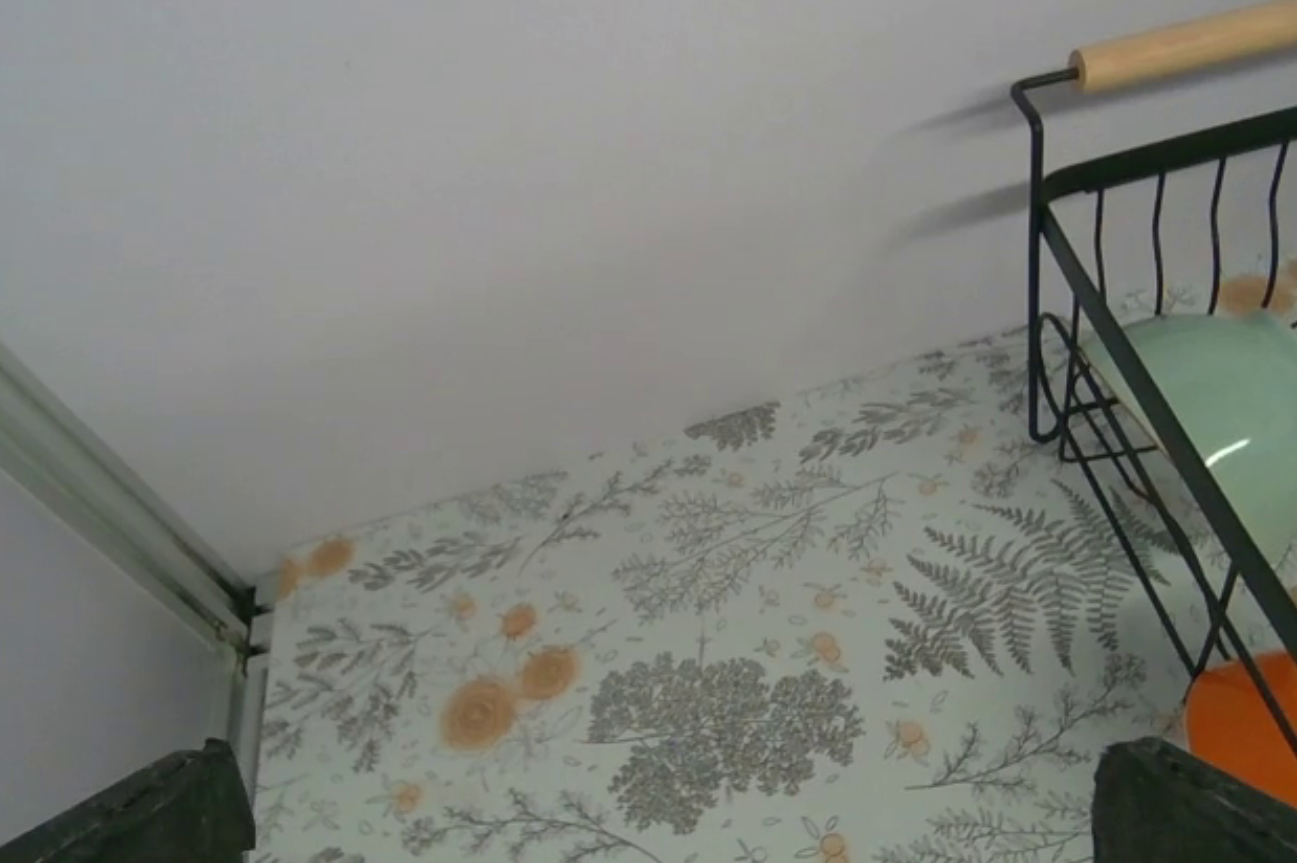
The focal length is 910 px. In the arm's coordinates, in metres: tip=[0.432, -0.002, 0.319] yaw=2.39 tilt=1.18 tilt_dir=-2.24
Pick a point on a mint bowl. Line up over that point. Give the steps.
Mint bowl: at (1247, 413)
Where the gripper would land: below the image
Gap right in the image ≈ 0.189 m
Gap up in the image ≈ 0.209 m
Image right, in the arm's axes = (cos(yaw), sin(yaw)) = (cos(2.39), sin(2.39)) = (-0.731, 0.683)
Image up, in the arm's axes = (-sin(yaw), cos(yaw)) = (-0.683, -0.731)
Move = gap right × image right + gap up × image up = 0.189 × (-0.731, 0.683) + 0.209 × (-0.683, -0.731) = (-0.281, -0.024) m
Target = tip + move = (0.432, -0.002) + (-0.281, -0.024) = (0.151, -0.026) m
Length of the move = √((-0.281)² + (-0.024)²) = 0.282 m
Already lined up (within 0.02 m)? 0.282 ≥ 0.02, so no
